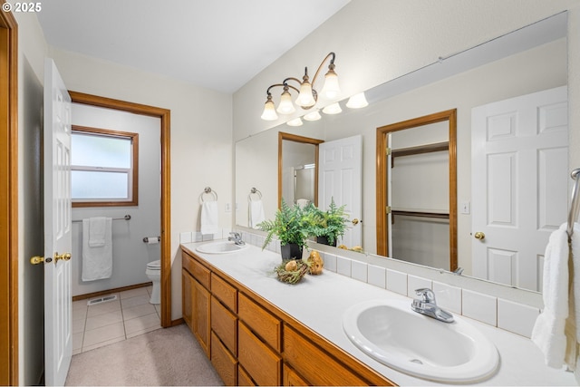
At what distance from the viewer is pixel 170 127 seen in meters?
2.42

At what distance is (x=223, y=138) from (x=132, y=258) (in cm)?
209

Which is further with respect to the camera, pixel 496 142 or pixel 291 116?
pixel 291 116

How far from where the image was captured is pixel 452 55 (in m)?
1.07

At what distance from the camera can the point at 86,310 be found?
274 centimetres

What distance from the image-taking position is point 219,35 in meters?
1.80

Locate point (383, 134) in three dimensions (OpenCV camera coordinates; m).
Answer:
(0.51, -0.32, 1.38)

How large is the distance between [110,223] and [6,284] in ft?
7.39

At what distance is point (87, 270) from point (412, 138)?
3671mm

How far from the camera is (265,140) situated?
7.52 feet

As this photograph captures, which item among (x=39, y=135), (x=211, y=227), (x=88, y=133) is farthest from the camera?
(x=88, y=133)

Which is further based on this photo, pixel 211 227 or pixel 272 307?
pixel 211 227

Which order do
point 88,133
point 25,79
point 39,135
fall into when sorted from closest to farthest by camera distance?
point 25,79
point 39,135
point 88,133

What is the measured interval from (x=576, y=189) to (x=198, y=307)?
215cm

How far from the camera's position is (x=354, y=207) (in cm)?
153

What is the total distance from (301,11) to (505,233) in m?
1.59

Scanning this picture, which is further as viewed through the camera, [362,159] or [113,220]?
[113,220]

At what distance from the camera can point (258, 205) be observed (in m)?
2.42

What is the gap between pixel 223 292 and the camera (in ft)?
5.14

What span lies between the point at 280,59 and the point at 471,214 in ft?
5.79

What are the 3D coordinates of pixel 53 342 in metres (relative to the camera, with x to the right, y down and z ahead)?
(-1.25, 0.78, 1.34)

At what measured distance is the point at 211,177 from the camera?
8.71 ft

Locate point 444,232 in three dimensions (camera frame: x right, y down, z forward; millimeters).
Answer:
(700, 177, 1155)
